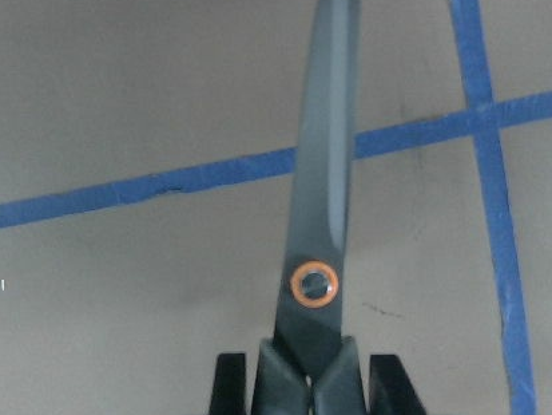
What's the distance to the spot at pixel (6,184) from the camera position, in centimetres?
26.0
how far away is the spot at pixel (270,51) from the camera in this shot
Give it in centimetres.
24.8
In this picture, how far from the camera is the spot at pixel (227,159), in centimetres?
25.6
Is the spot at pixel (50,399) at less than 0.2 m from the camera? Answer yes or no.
No
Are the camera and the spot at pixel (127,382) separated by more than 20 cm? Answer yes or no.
Yes
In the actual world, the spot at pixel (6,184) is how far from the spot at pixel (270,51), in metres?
0.125
